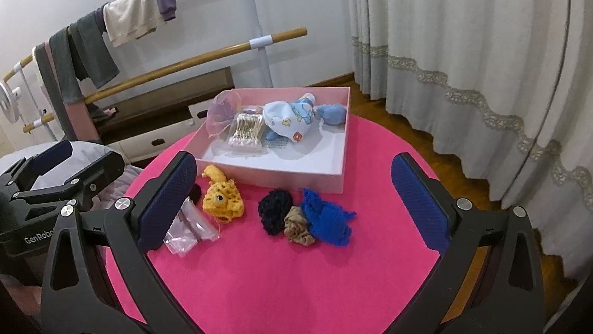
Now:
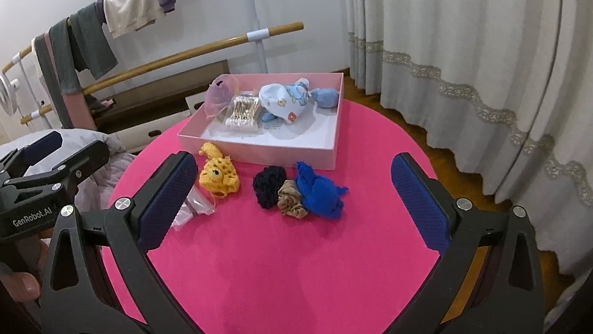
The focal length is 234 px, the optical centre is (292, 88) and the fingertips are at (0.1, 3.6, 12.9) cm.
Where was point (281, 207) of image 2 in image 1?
[288, 235]
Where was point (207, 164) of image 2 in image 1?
[210, 189]
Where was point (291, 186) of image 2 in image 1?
[298, 213]
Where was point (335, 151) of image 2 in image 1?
[343, 174]
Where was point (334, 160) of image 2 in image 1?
[342, 183]
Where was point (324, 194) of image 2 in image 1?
[332, 222]
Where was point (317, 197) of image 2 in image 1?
[325, 225]
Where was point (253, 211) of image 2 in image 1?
[258, 237]
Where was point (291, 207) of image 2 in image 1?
[298, 234]
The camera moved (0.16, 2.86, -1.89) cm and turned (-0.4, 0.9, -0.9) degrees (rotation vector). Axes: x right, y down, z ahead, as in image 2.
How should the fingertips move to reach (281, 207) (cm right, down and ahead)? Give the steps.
Same point in image 1: (288, 235)
Lens distortion: too large to triangulate
Depth by eye ≈ 27.1 cm
Right of the camera ≈ -1.4 cm
Down from the camera ≈ 15.2 cm
Offset = (right, down, depth) - fingertips = (-1.4, 15.2, 27.1) - (0.1, 3.6, 12.9) = (-1.5, 11.6, 14.2) cm
Is that point where the fingertips would close? no
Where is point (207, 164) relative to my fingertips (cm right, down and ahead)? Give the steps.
Same point in image 1: (210, 189)
Lens distortion: too large to triangulate
Depth by eye ≈ 32.9 cm
Right of the camera ≈ -13.1 cm
Down from the camera ≈ 11.7 cm
Offset = (right, down, depth) - fingertips = (-13.1, 11.7, 32.9) - (0.1, 3.6, 12.9) = (-13.2, 8.1, 20.0) cm
Is that point where the fingertips would close? no
